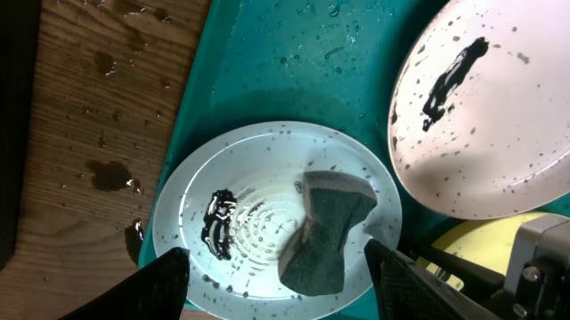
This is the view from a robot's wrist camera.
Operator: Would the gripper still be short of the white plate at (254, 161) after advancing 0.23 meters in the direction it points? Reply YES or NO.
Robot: NO.
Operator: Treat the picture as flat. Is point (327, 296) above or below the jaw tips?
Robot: Point (327, 296) appears below the jaw tips in the picture.
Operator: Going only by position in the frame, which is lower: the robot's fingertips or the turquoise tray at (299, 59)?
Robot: In the frame, the robot's fingertips appear lower than the turquoise tray at (299, 59).
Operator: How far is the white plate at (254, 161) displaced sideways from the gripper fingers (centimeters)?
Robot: 2 centimeters left.
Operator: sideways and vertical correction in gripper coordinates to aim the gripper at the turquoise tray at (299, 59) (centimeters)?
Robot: 1 centimeter right, then 5 centimeters up.
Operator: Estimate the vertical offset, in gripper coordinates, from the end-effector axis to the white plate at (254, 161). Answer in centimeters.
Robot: The gripper should go 2 centimeters down.
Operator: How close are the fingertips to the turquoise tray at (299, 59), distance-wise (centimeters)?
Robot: 14 centimeters.
